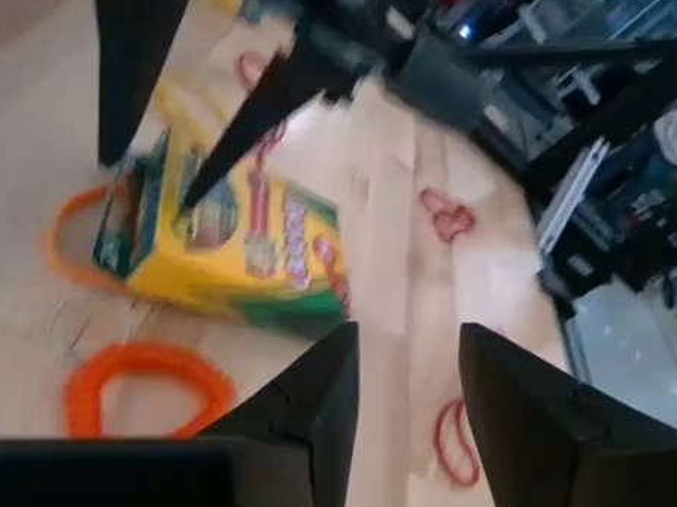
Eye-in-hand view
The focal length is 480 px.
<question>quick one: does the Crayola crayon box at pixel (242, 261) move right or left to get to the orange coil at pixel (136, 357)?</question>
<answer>left</answer>
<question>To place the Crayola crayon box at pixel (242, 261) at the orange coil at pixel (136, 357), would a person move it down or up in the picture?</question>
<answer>down</answer>
